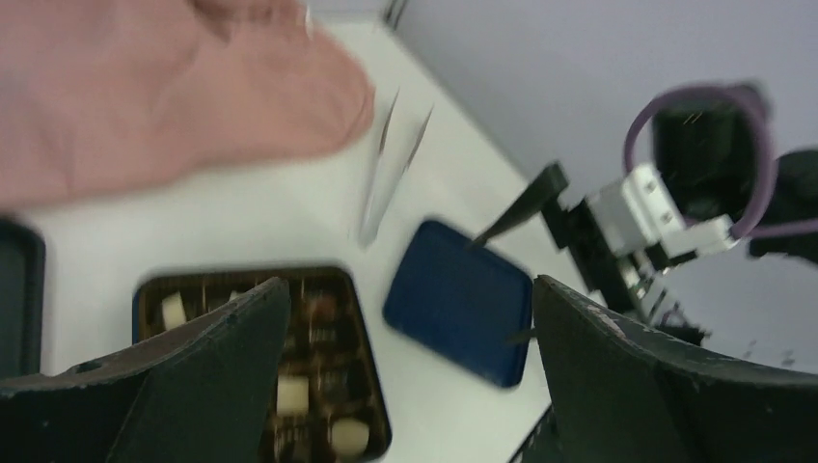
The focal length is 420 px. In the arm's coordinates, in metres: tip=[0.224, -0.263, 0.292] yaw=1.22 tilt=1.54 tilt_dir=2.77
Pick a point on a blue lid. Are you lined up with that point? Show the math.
Blue lid: at (458, 299)
Going straight down, the gripper lands at: (271, 440)
Offset right in the picture ≈ 0.194 m
Offset up in the picture ≈ 0.175 m
Picture right, in the arm's axes = (cos(yaw), sin(yaw)) = (cos(1.22), sin(1.22)) = (0.344, 0.939)
Picture up, in the arm's axes = (-sin(yaw), cos(yaw)) = (-0.939, 0.344)
Move = offset right · picture right + offset up · picture up = 0.194 · (0.344, 0.939) + 0.175 · (-0.939, 0.344) = (-0.098, 0.242) m
New position = tip + move = (0.224, -0.263) + (-0.098, 0.242) = (0.126, -0.021) m
Length of the move = √((-0.098)² + 0.242²) = 0.261 m
Lined up (within 0.02 m)? 0.261 ≥ 0.02, so no
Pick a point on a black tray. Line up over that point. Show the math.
Black tray: at (21, 241)
Going straight down, the gripper lands at: (271, 440)
Offset right in the picture ≈ -0.233 m
Offset up in the picture ≈ 0.132 m
Picture right, in the arm's axes = (cos(yaw), sin(yaw)) = (cos(1.22), sin(1.22)) = (0.344, 0.939)
Picture up, in the arm's axes = (-sin(yaw), cos(yaw)) = (-0.939, 0.344)
Move = offset right · picture right + offset up · picture up = -0.233 · (0.344, 0.939) + 0.132 · (-0.939, 0.344) = (-0.204, -0.173) m
New position = tip + move = (0.224, -0.263) + (-0.204, -0.173) = (0.020, -0.436) m
Length of the move = √((-0.204)² + (-0.173)²) = 0.267 m
Lined up already (within 0.02 m)? 0.267 ≥ 0.02, so no
